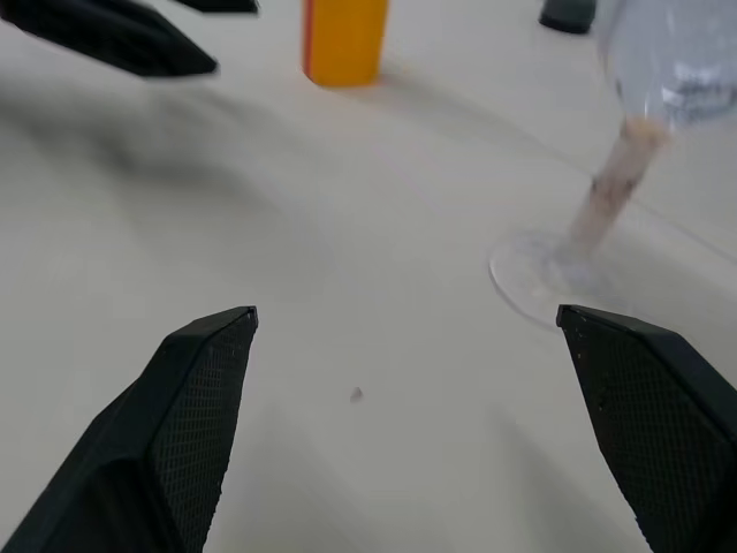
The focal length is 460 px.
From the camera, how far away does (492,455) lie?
0.424 feet

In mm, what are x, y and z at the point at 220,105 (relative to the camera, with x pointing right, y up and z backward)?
(-90, 110, -288)

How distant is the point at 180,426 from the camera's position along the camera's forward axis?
63mm

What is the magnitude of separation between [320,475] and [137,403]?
68mm

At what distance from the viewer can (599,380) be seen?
0.086m

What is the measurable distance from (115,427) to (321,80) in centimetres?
32.0

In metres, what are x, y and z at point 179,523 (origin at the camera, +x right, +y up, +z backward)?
(-0.026, -0.034, -0.063)

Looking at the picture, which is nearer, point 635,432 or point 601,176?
point 635,432

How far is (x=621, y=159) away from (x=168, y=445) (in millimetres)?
175

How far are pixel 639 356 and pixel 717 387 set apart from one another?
1.1cm

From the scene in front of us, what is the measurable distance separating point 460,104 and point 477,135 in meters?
0.049

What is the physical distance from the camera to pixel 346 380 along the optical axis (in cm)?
14.9

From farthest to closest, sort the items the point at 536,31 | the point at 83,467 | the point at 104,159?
the point at 536,31
the point at 104,159
the point at 83,467

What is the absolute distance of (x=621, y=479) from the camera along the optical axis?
0.255ft

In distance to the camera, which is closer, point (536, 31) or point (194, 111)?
point (194, 111)

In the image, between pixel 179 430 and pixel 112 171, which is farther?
pixel 112 171

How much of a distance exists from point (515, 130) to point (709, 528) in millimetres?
306

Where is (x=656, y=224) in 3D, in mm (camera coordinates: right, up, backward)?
(167, 30, -255)

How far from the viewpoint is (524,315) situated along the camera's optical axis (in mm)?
191

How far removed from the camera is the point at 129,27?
178mm

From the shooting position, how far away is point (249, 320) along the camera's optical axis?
100mm

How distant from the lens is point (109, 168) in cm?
22.3

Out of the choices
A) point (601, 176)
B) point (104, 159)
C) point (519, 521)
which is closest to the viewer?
point (519, 521)
